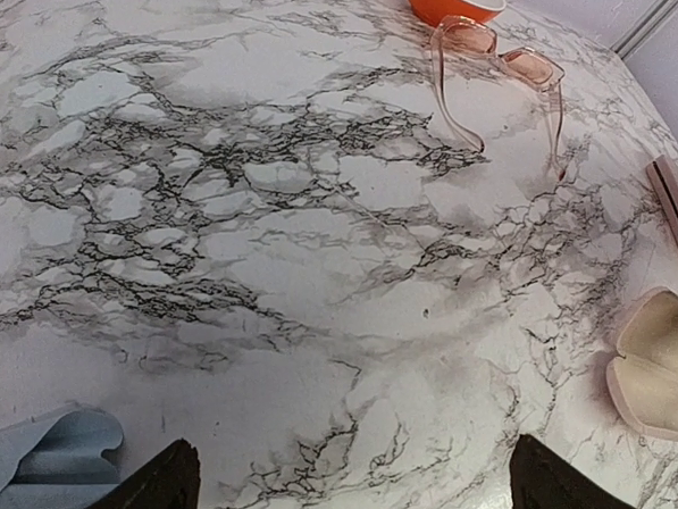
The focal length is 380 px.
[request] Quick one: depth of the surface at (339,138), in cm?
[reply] 24.5 cm
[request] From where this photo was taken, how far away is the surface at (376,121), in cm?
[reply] 26.1 cm
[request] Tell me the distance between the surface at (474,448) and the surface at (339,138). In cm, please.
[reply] 20.6 cm
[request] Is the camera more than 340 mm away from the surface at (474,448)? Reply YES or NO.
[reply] NO
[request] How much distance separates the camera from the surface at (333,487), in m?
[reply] 0.158 m
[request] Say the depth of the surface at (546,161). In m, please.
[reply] 0.304 m
